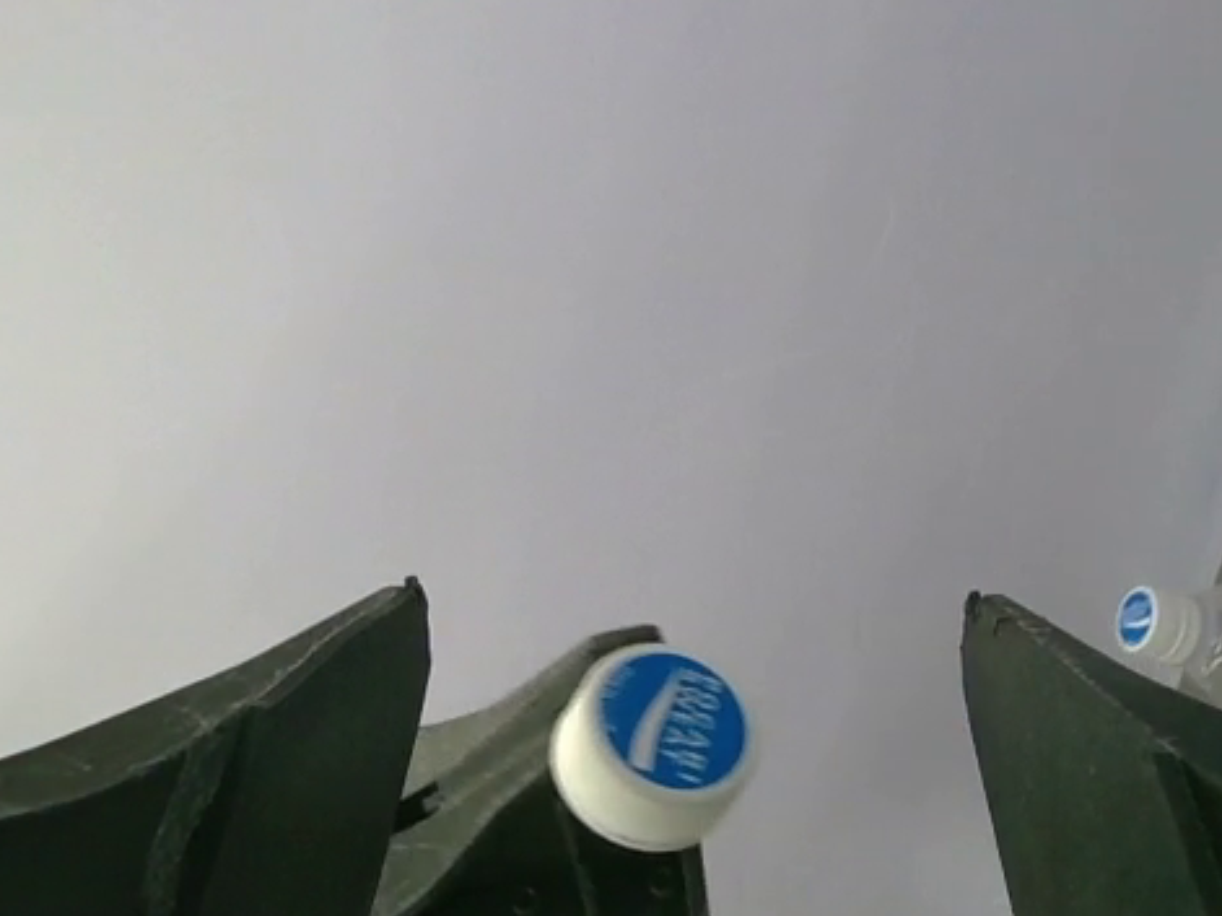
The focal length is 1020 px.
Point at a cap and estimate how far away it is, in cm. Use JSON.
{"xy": [655, 743], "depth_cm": 16.0}
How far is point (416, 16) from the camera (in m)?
0.683
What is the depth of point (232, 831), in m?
0.090
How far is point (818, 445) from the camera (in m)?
0.756
